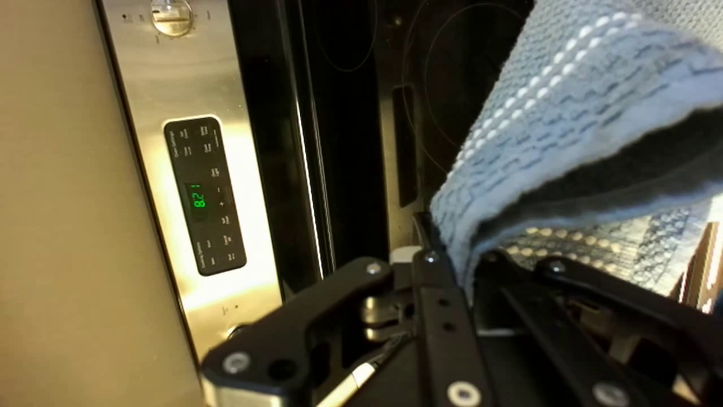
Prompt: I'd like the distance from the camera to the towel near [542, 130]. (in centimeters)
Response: 12.7 cm

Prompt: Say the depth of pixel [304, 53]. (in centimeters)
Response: 68.6 cm

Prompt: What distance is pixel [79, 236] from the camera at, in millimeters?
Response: 617 mm

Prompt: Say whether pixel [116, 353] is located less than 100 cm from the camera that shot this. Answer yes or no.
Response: yes

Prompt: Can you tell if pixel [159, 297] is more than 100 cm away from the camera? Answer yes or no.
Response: no

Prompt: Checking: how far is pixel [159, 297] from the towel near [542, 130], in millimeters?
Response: 717 mm

